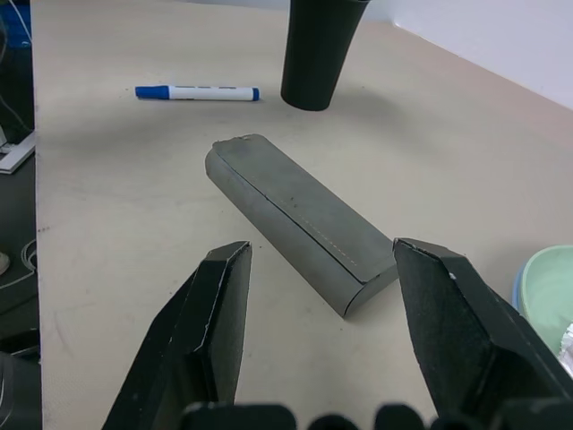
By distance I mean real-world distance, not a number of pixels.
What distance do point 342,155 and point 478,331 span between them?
28.9 centimetres

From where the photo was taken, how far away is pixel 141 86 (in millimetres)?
372

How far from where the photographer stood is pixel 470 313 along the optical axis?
64 millimetres

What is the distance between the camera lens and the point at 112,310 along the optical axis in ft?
0.588

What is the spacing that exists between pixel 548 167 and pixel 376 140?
0.723 ft

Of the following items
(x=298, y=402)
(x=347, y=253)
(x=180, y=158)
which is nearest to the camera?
(x=298, y=402)

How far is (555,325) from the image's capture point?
0.211 m

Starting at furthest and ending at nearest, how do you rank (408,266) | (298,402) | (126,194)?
1. (126,194)
2. (298,402)
3. (408,266)

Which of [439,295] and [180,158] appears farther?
[180,158]

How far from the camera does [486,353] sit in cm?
6.1

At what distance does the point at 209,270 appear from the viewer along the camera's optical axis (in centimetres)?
7.6

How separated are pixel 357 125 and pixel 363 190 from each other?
124 millimetres

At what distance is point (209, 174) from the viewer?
0.270m

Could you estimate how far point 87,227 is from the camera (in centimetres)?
21.6

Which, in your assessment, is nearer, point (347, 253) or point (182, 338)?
point (182, 338)

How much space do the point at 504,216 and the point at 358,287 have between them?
0.673 ft

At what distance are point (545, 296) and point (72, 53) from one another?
50.9 cm

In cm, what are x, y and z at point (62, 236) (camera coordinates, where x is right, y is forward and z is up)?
(-12.9, 20.7, -1.4)

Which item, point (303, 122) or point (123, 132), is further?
point (303, 122)

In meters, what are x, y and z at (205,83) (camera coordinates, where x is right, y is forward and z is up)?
(-0.086, 0.406, 0.151)

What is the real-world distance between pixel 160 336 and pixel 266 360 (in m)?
0.121

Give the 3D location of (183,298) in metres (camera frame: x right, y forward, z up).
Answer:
(-0.019, 0.071, -0.017)

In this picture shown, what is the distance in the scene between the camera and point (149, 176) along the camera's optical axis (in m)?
0.264
